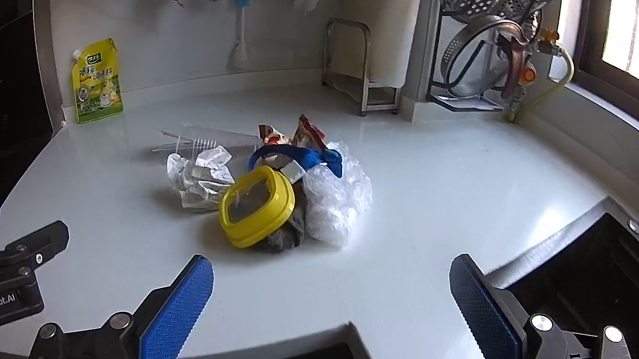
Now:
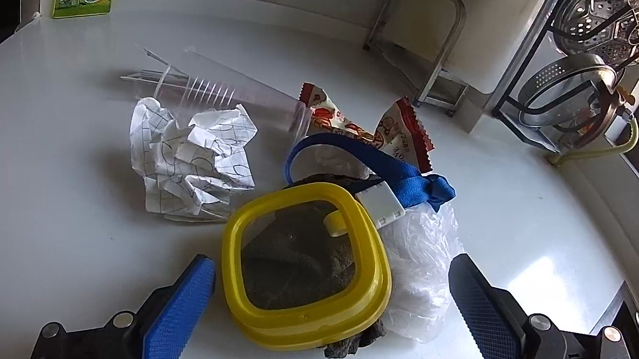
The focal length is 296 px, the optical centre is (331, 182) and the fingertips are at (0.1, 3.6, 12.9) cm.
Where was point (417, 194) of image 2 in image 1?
[314, 161]
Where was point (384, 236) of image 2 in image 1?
[298, 186]
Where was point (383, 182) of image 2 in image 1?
[293, 160]
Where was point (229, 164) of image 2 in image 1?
[219, 174]
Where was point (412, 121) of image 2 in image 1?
[308, 126]
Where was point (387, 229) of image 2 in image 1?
[300, 183]
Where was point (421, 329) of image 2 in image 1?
[330, 231]
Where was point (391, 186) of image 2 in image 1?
[297, 161]
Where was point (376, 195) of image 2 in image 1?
[289, 167]
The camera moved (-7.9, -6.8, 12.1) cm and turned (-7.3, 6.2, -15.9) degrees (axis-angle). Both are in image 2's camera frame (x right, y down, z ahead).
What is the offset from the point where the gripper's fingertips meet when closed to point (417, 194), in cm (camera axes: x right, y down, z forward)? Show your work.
Match in image 1: (314, 161)
Lens distortion: small
With the camera's turn undone = (314, 161) rotated by (7.3, -6.2, 15.9) degrees = (293, 114)
Shift in x = 293 − 417 = -124 px
Pixels from centre = 293 − 331 = -38 px
Depth = (focal length × move right − pixels from centre × move ahead) ÷ shift = (296 × (-7.9) − (-38) × 12.1) ÷ (-124) = (-2338.4 − (-459.8)) ÷ (-124) = -1878.6 ÷ (-124) = 15.1 cm
Right of the camera ≈ 4.6 cm
Down from the camera ≈ 0.6 cm
From the fingertips = (right, down, depth) − fingertips = (4.6, 0.6, 15.1) − (0.1, 3.6, 12.9) = (4.5, -3.0, 2.2) cm
Between the fingers? no
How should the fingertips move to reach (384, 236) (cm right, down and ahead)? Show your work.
Match in image 1: (298, 186)
Lens distortion: small
With the camera's turn undone = (298, 186) rotated by (7.3, -6.2, 15.9) degrees = (270, 134)
Shift in x = 270 − 384 = -114 px
Pixels from centre = 270 − 331 = -61 px
Depth = (focal length × move right − pixels from centre × move ahead) ÷ shift = (296 × (-7.9) − (-61) × 12.1) ÷ (-114) = (-2338.4 − (-738.1)) ÷ (-114) = -1600.3 ÷ (-114) = 14.0 cm
Right of the camera = (x − centre x) × depth ÷ focal length = (384 − 331) × 14.0 ÷ 296 = 2.5 cm
Down from the camera = (y − centre y) × depth ÷ focal length = (236 − 182) × 14.0 ÷ 296 = 2.6 cm
From the fingertips = (right, down, depth) − fingertips = (2.5, 2.6, 14.0) − (0.1, 3.6, 12.9) = (2.4, -1.0, 1.1) cm
Between the fingers? maybe
